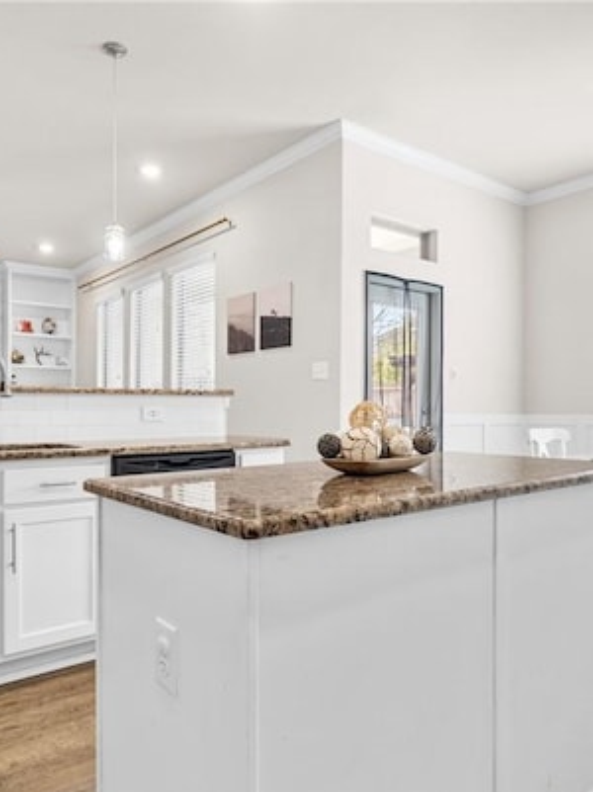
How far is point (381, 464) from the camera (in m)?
1.510
